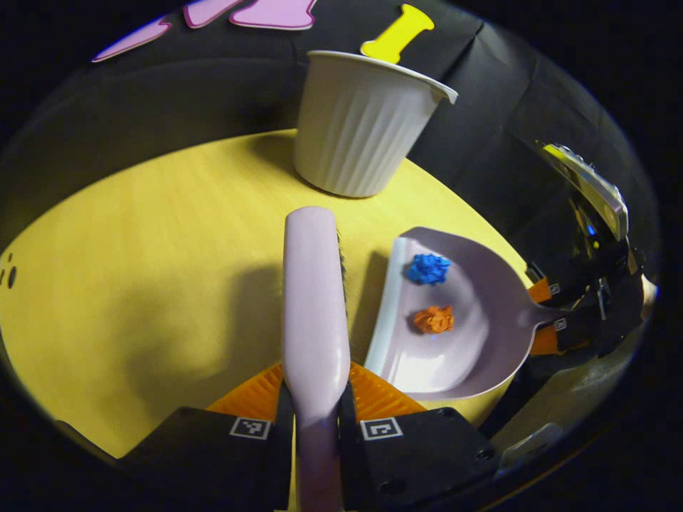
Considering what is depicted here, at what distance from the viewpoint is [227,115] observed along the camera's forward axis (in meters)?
0.283

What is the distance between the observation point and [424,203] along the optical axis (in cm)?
41.4

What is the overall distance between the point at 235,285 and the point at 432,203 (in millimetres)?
400

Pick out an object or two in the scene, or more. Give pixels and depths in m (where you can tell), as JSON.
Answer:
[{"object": "blue ball", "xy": [428, 269], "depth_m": 0.250}, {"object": "white ribbed garbage bin", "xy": [360, 128], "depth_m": 0.243}, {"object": "round yellow table", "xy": [143, 271], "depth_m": 0.172}, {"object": "orange ball", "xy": [434, 319], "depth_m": 0.219}, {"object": "dustpan", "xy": [470, 334]}, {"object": "pale pink broom", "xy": [314, 291], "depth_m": 0.126}]

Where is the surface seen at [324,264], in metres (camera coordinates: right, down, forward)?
(-0.010, 0.006, 0.135)

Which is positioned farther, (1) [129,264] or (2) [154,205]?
(2) [154,205]

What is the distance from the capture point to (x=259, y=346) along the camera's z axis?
0.179 meters

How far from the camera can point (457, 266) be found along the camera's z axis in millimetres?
276

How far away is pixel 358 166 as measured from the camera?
0.968 feet

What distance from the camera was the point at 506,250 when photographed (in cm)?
44.8

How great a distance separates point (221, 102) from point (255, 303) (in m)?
0.355

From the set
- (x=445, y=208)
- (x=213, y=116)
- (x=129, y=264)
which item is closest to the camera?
(x=129, y=264)

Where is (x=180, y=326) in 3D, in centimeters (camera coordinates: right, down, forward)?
(-14.5, 7.4, 16.1)

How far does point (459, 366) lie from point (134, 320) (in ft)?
1.137

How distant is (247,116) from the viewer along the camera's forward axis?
12.39 inches

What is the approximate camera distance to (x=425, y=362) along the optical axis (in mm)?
209

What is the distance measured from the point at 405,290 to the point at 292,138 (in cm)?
40.4

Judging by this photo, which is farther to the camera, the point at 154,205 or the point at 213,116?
the point at 213,116
